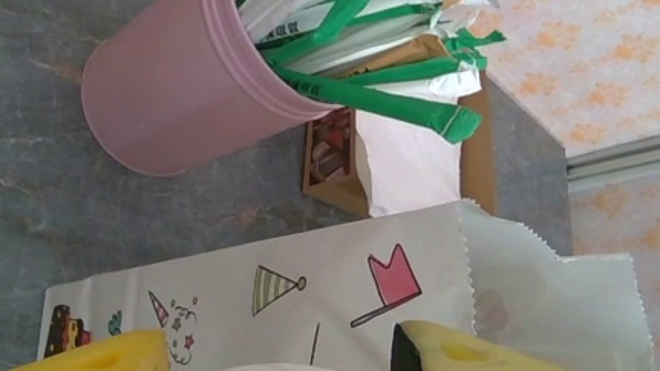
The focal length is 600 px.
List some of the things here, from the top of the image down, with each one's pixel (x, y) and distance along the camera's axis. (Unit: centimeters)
wrapped straw: [454, 123], 22.5 cm
small cardboard box: [331, 177], 48.2 cm

